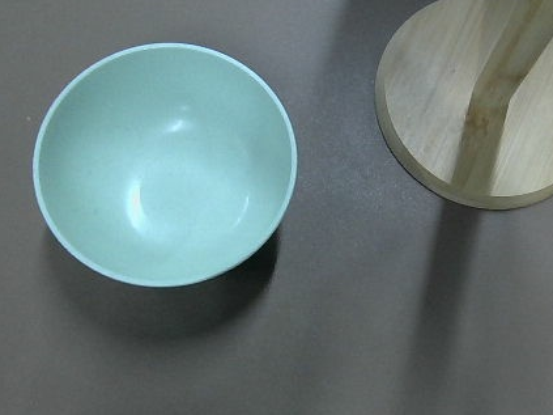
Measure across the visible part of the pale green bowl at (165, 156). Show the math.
True size ≈ 13.3 cm
Edge pixels: (33, 164), (296, 164)
Size in pixels = 296 - 33 = 263 px
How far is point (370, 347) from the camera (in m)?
0.358
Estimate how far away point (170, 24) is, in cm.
39.4
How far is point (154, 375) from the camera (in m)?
0.344
